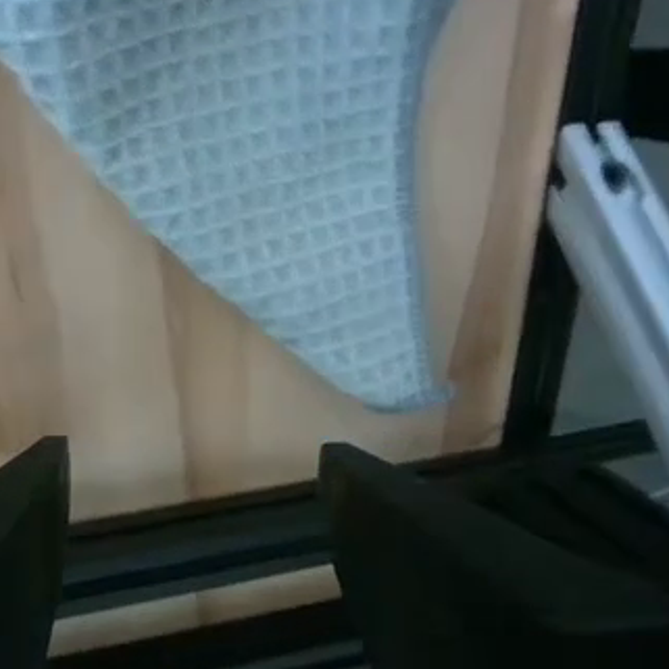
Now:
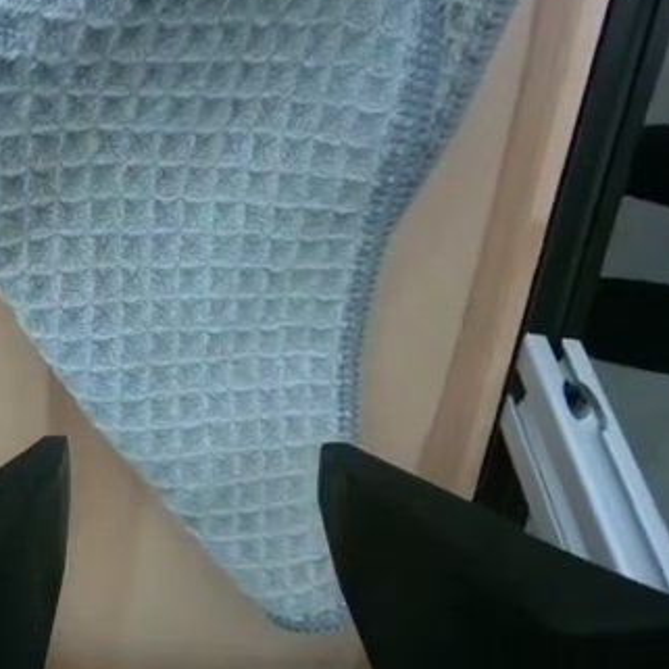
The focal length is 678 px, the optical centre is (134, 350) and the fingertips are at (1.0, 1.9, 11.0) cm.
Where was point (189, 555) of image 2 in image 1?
[292, 366]
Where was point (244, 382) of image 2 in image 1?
[318, 219]
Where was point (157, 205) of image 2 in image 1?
[223, 84]
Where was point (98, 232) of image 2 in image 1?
[180, 118]
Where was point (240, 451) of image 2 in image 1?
[323, 277]
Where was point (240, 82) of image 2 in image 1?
out of view
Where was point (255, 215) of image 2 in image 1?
[307, 75]
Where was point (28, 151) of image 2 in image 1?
[118, 65]
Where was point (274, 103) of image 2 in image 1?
out of view
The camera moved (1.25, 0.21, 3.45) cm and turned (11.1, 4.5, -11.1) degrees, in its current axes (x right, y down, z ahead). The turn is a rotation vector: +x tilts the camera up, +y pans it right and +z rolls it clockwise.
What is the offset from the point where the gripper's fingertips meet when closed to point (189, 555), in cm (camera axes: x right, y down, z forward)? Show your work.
Match in image 1: (292, 366)
Lens distortion: small
Corrected for the turn = (292, 366) rotated by (-11.1, -4.5, 11.1) degrees = (222, 523)
Disparity in x = 222 - 189 = 33 px
Pixels from centre = 222 - 134 = 88 px
Depth = (focal length * move right - pixels from centre * move ahead) / disparity = (678 * 1.25 - 88 * 3.45) / 33 = (847.5 - 303.6) / 33 = 543.9 / 33 = 16.5 cm
Right of the camera = (x - centre x) * depth / focal length = (189 - 134) * 16.5 / 678 = 1.3 cm
Down from the camera = (y - centre y) * depth / focal length = (555 - 350) * 16.5 / 678 = 5.0 cm
From the fingertips = (right, down, depth) - fingertips = (1.3, 5.0, 16.5) - (1.0, 1.9, 11.0) = (0.3, 3.1, 5.5) cm
Would the fingertips close on that exact spot? no
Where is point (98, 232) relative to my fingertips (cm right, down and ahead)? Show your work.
Match in image 1: (180, 118)
Lens distortion: small
Corrected for the turn = (180, 118) rotated by (-11.1, -4.5, 11.1) degrees = (155, 265)
Disparity in x = 155 - 98 = 57 px
Pixels from centre = 155 - 134 = 21 px
Depth = (focal length * move right - pixels from centre * move ahead) / disparity = (678 * 1.25 - 21 * 3.45) / 57 = (847.5 - 72.45) / 57 = 775.05 / 57 = 13.6 cm
Right of the camera = (x - centre x) * depth / focal length = (98 - 134) * 13.6 / 678 = -0.7 cm
Down from the camera = (y - centre y) * depth / focal length = (232 - 350) * 13.6 / 678 = -2.4 cm
From the fingertips = (right, down, depth) - fingertips = (-0.7, -2.4, 13.6) - (1.0, 1.9, 11.0) = (-1.7, -4.3, 2.6) cm
Would the fingertips close on that exact spot? no
